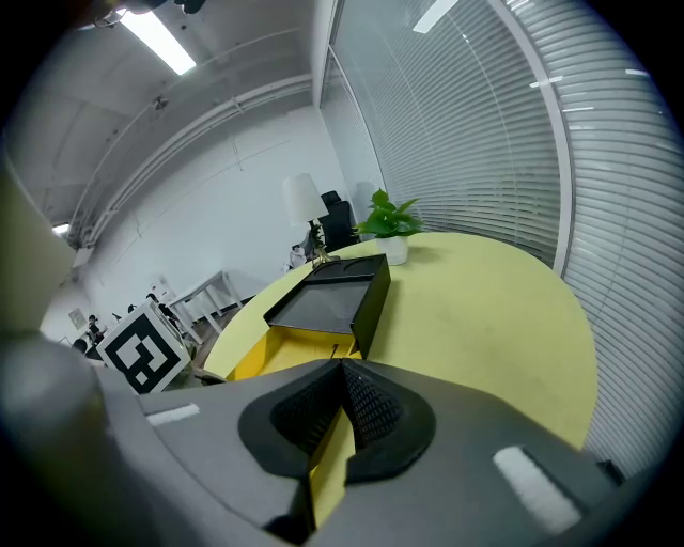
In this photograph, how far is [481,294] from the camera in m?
0.267

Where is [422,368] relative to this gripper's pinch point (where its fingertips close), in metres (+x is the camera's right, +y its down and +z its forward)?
(0.120, 0.076, 0.087)

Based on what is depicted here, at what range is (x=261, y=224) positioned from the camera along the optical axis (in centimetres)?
230.5

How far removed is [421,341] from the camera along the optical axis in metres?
0.234

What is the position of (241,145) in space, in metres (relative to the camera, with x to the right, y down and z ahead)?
(-1.529, -1.970, 1.818)

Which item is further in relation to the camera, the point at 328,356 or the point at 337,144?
the point at 337,144

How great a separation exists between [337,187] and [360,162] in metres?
0.925

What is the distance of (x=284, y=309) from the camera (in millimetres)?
335

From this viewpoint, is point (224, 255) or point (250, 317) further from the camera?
point (224, 255)

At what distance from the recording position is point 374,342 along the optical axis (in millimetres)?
264

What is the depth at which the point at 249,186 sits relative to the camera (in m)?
2.069

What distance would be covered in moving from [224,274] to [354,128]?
282.3cm

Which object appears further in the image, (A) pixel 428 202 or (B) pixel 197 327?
(B) pixel 197 327

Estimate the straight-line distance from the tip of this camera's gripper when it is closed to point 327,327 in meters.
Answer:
0.142

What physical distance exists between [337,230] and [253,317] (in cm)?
204.1

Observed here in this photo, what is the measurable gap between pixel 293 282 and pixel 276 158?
231.7 centimetres

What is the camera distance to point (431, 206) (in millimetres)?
773

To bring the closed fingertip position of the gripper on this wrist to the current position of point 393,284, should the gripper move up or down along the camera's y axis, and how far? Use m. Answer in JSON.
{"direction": "up", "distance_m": 0.029}

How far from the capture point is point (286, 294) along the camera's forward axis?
1.190ft

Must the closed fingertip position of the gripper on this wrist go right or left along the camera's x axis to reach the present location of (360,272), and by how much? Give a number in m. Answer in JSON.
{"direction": "right", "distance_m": 0.048}

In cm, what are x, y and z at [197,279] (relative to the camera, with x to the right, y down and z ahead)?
(-267.9, 7.3, 240.4)

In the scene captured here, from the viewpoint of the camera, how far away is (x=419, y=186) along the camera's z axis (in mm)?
791

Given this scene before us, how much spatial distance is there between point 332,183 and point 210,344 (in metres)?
2.959

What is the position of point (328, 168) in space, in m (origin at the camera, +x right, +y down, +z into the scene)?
(-0.192, -1.565, 2.098)

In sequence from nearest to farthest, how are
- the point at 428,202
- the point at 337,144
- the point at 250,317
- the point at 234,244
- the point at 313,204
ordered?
the point at 250,317 < the point at 313,204 < the point at 428,202 < the point at 337,144 < the point at 234,244

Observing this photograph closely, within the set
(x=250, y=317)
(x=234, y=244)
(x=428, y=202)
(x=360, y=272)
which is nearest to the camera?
(x=360, y=272)

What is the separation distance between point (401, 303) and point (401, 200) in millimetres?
951
